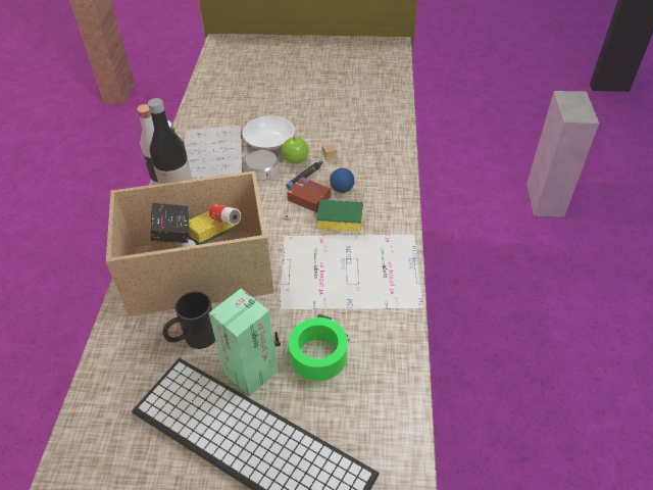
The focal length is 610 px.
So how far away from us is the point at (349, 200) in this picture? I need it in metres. 1.49
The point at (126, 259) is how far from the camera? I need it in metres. 1.14
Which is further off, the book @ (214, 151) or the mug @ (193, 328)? book
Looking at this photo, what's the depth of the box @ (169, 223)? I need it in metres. 1.22
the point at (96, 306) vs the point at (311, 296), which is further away point at (96, 306)
